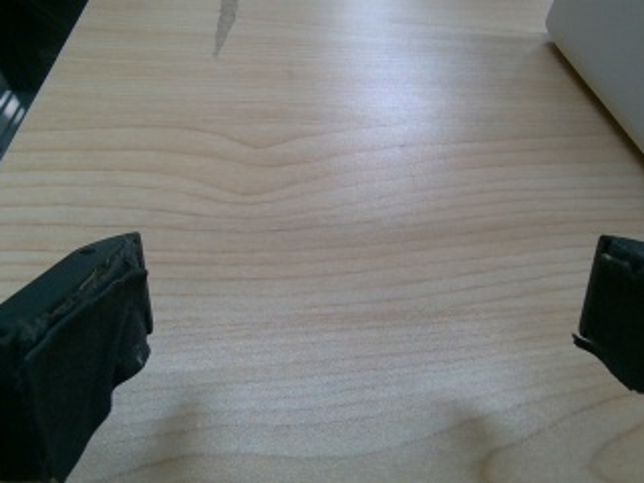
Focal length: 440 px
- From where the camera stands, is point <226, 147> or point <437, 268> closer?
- Point <437, 268> is the nearer one.
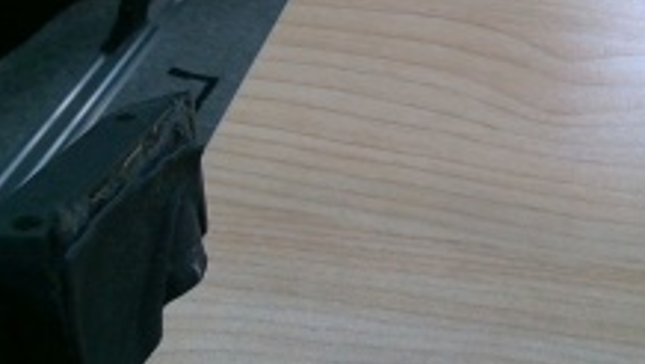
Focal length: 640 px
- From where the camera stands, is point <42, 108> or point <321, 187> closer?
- Point <321, 187> is the nearer one.
